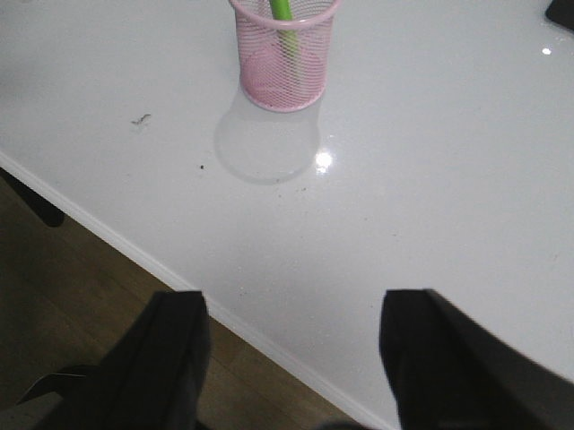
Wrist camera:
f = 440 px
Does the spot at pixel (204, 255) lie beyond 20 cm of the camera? yes
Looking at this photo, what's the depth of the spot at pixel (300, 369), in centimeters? about 30.0 cm
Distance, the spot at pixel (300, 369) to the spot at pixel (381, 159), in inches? about 7.3 in
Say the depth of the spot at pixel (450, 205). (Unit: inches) about 14.2 in
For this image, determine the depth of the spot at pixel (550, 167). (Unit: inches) about 14.9 in
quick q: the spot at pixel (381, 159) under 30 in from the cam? yes
